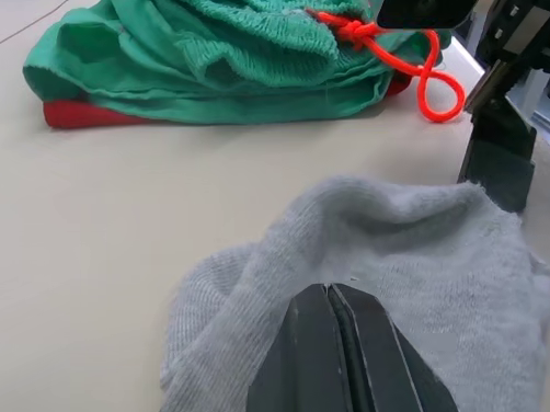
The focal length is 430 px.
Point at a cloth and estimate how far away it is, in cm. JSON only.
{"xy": [184, 60], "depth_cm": 24.8}
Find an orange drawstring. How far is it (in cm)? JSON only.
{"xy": [362, 33], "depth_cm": 25.7}
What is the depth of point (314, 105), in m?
0.259
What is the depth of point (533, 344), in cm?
9.9
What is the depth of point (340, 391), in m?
0.061
